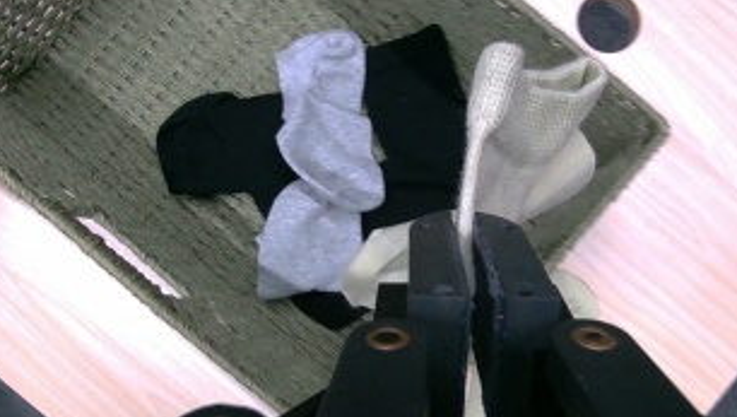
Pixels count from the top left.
* **the surface at column 71, row 285 observed depth:** 42 centimetres
* **farthest of the surface at column 514, row 348 and the surface at column 299, row 242:** the surface at column 299, row 242
* **the surface at column 68, row 131 depth from viewpoint:** 42 centimetres
* **distance camera to the surface at column 273, row 343:** 37 centimetres
* **depth to the surface at column 728, row 177:** 38 centimetres
* **lens-to-surface at column 242, row 138 distance:** 39 centimetres
